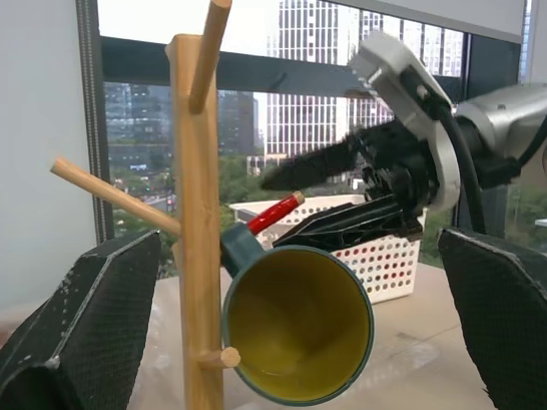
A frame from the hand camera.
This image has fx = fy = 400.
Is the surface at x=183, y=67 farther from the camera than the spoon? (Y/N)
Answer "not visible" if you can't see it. not visible
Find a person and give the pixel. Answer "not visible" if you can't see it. not visible
